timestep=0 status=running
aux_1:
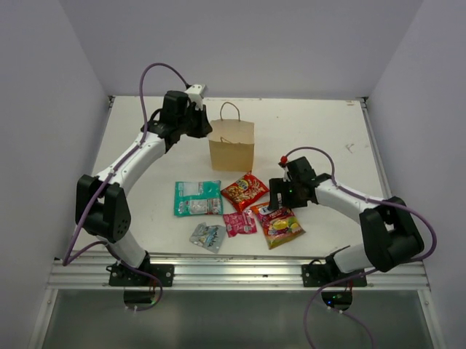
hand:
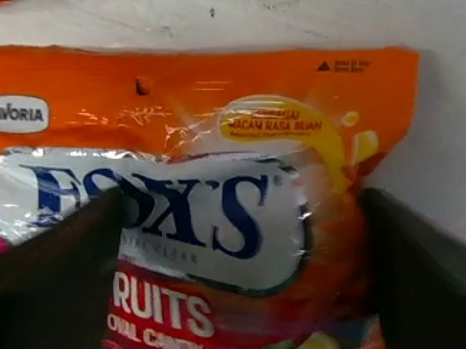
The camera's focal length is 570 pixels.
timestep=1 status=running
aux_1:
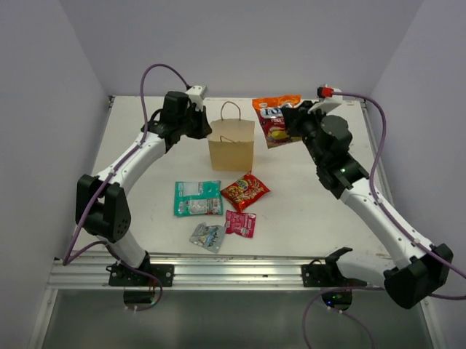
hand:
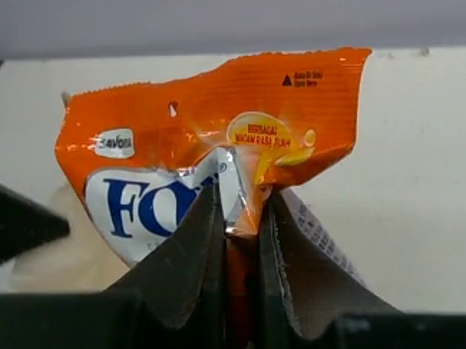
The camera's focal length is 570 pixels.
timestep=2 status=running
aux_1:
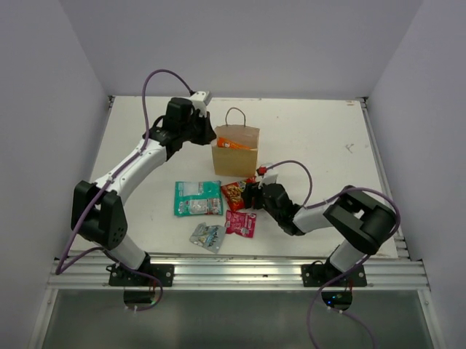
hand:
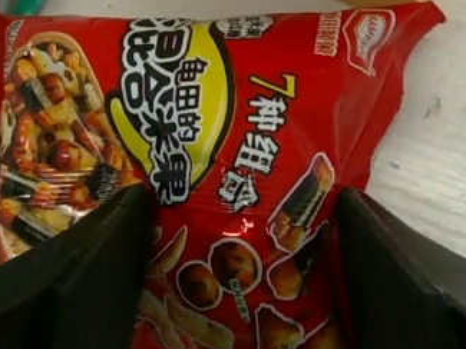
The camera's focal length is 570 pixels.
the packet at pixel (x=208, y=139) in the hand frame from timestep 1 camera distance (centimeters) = 13.9
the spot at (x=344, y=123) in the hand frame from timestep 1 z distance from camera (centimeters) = 12.1
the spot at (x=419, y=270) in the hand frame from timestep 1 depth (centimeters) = 47.9
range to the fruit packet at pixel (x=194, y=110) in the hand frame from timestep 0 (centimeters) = 13.1
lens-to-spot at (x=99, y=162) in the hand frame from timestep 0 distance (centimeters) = 13.9
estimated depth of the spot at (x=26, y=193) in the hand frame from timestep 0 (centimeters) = 15.0
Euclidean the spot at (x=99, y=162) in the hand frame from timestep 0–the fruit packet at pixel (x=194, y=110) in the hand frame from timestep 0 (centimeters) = 2.7
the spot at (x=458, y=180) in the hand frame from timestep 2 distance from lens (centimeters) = 15.3
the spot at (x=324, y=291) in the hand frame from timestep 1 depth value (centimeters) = 8.1
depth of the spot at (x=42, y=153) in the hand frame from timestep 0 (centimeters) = 15.0
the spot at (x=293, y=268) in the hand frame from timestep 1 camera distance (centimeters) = 9.1
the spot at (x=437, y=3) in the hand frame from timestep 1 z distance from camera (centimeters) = 57.8
